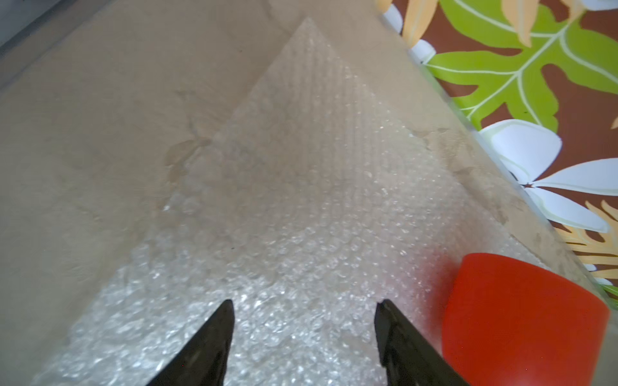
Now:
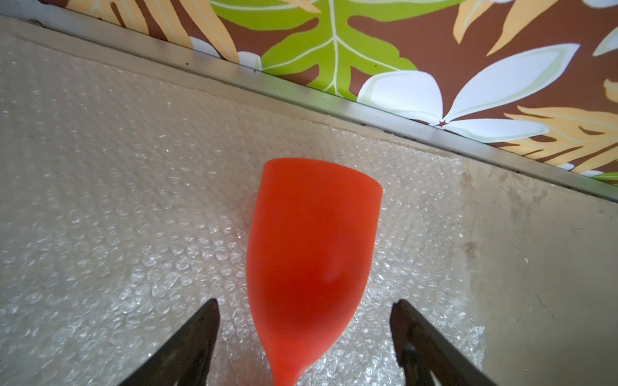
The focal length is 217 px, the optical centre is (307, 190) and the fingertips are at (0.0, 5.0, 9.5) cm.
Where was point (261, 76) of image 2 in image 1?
[422, 69]
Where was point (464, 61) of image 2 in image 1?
[599, 145]
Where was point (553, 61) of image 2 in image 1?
out of view
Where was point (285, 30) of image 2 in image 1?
[482, 44]
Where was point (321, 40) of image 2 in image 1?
[503, 69]
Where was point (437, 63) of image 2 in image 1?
[577, 135]
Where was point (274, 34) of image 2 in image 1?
[469, 42]
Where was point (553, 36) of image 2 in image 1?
out of view
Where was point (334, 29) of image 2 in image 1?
[525, 66]
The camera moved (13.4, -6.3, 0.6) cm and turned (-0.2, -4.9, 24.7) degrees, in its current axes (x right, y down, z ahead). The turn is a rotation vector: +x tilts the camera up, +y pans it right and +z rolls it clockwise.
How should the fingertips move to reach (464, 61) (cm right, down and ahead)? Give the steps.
Match in image 1: (599, 145)
Lens distortion: small
With the camera's turn undone = (599, 145) rotated by (0.2, 4.9, -24.7) degrees = (604, 1)
Shift in x = 604 − 464 = 140 px
Pixels from centre = 604 − 307 = 297 px
Depth = (focal length × move right − pixels from centre × move ahead) / shift = (217 × 13.4 − 297 × 0.6) / 140 = (2907.8 − 178.2) / 140 = 2729.6 / 140 = 19.5 cm
Right of the camera ≈ 14.2 cm
Down from the camera ≈ -10.9 cm
Offset = (right, down, depth) − fingertips = (14.2, -10.9, 19.5) − (0.0, 5.0, 9.5) = (14.2, -15.9, 10.0) cm
Between the fingers? no
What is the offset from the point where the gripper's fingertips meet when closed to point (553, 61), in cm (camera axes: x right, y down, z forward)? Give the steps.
Match in image 1: out of view, so can't triangulate
Depth ≈ 17.7 cm
Right of the camera ≈ 20.1 cm
Down from the camera ≈ -9.9 cm
Offset = (right, down, depth) − fingertips = (20.1, -9.9, 17.7) − (0.0, 5.0, 9.5) = (20.1, -14.9, 8.2) cm
Between the fingers? no
